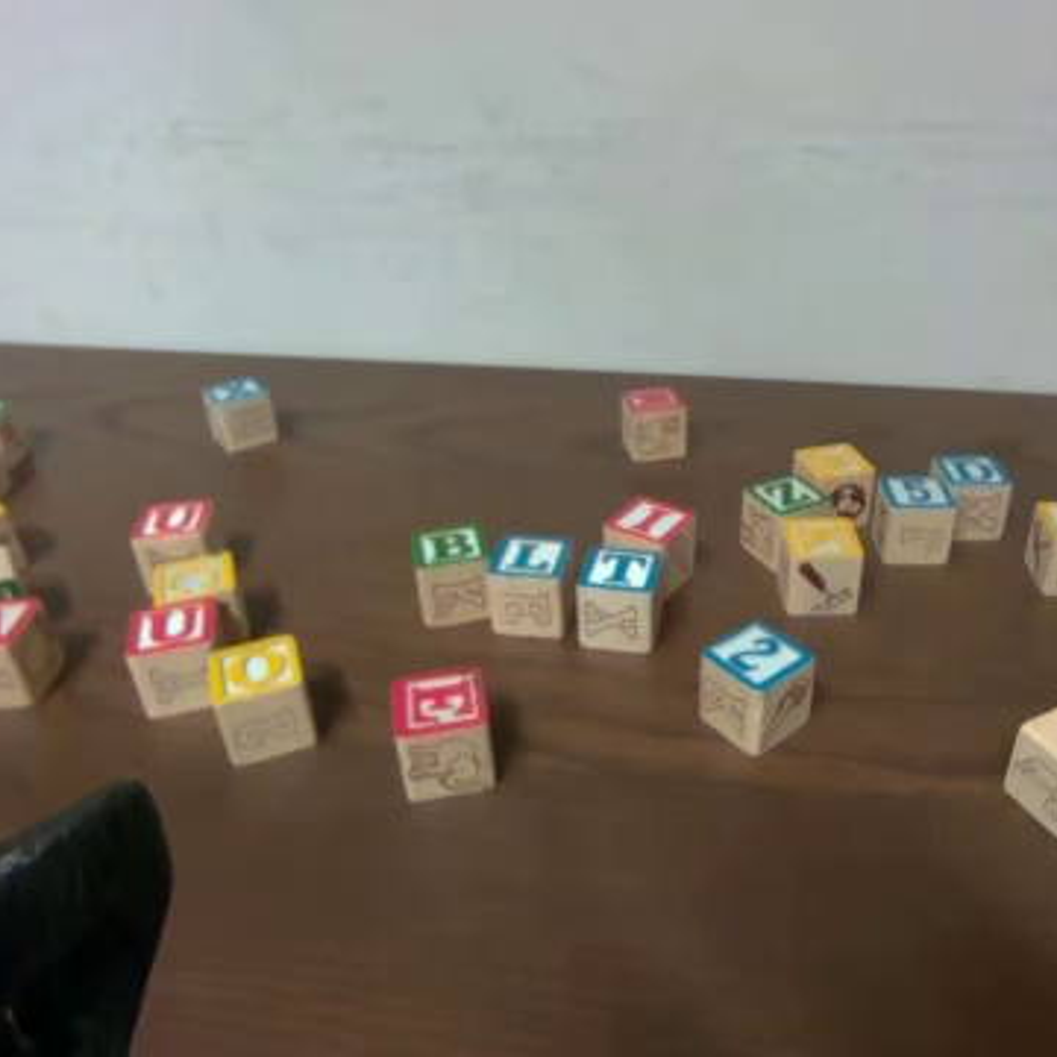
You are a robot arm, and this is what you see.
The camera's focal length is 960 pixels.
The real width of the block at 758,665 is roughly 4.2 cm.
